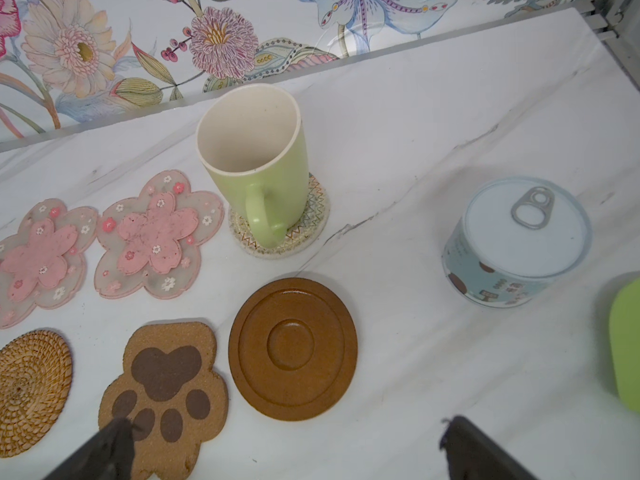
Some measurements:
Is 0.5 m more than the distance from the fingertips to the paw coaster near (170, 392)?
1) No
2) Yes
2) Yes
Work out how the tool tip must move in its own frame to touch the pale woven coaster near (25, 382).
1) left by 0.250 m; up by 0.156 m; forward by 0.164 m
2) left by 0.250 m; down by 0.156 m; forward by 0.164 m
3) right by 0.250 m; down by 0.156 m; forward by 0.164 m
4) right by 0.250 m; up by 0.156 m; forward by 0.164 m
2) left by 0.250 m; down by 0.156 m; forward by 0.164 m
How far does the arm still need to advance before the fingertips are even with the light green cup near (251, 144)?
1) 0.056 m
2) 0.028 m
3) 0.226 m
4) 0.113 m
3) 0.226 m
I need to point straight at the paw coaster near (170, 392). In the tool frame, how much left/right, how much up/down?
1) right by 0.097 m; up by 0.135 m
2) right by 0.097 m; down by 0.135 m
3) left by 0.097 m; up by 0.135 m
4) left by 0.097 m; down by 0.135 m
4) left by 0.097 m; down by 0.135 m
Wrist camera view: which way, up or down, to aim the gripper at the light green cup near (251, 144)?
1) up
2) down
1) up
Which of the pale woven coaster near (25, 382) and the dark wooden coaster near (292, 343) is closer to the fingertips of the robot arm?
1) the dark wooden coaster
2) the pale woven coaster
1) the dark wooden coaster
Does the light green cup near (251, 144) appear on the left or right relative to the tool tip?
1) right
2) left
2) left
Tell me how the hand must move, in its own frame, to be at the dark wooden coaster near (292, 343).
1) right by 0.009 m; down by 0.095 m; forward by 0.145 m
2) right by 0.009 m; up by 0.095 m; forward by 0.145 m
1) right by 0.009 m; down by 0.095 m; forward by 0.145 m
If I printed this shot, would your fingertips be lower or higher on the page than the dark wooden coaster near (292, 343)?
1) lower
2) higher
1) lower
